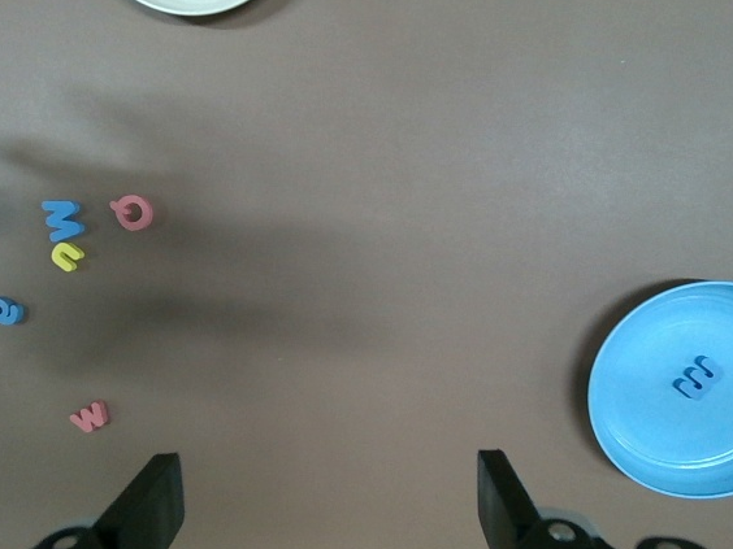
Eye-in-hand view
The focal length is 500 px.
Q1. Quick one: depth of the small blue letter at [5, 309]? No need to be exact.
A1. About 480 mm from the camera.

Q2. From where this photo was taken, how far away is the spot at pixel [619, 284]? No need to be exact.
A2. Estimated at 444 mm.

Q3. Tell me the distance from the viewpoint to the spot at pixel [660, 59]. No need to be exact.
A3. That's 413 mm.

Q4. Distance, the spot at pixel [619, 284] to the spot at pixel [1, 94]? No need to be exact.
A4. My estimate is 584 mm.

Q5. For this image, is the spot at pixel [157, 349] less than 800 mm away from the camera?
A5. Yes.

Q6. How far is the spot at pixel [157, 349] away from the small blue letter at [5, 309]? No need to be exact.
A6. Estimated: 152 mm.

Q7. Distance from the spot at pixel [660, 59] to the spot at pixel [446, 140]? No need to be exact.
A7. Approximately 186 mm.

